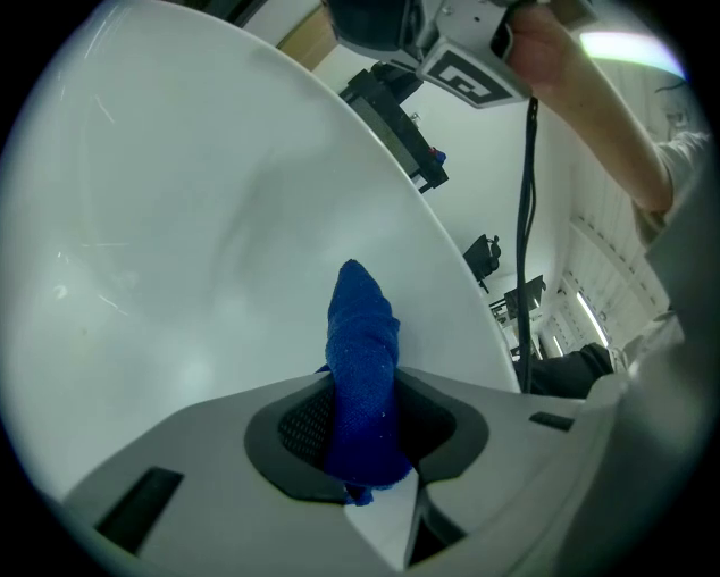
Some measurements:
Input: Along the viewing direction, how far away is the blue cloth seen at column 363, row 373? [centimeters] No need to be exact.
Output: 9 centimetres
Input: If I'm looking through this camera, how far away is point column 320, row 382? [centimeters] No need to be exact.
Output: 9 centimetres
Input: What's the range from the camera to point column 500, row 161? [centimeters] No need to be exact.
Output: 125 centimetres
Input: How far away from the viewer does point column 483, row 172 sit? [centimeters] No need to be exact.
Output: 137 centimetres
Input: If I drew a straight line from point column 320, row 382 to point column 450, row 214, how long would it be? [centimeters] No need to be exact.
Output: 220 centimetres
